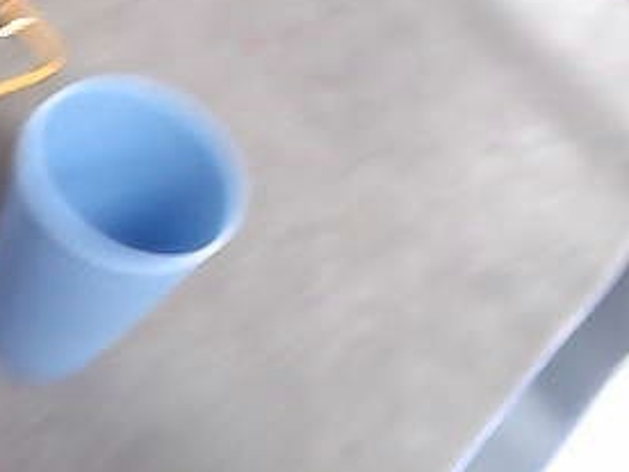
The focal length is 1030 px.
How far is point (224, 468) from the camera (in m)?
0.44
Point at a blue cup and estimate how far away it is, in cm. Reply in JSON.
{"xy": [128, 185], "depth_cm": 42.8}
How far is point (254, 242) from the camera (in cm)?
53.1
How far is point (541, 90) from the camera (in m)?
0.77
